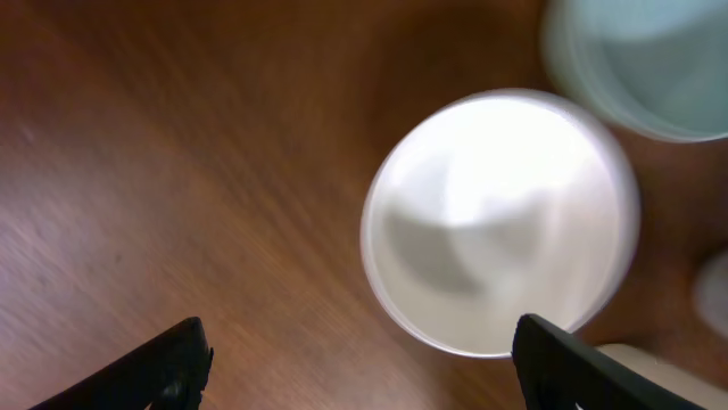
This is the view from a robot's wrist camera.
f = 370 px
- lens-to-point at (147, 125) distance: 8 in
- range the point at (554, 284) to the point at (147, 125): 10 in
- straight-line distance the point at (120, 62) to the point at (598, 311): 12 in
- sensor-to-point at (49, 325) distance: 9 in
- the point at (598, 311) range from camera: 9 in
- the point at (120, 62) depth estimate: 8 in
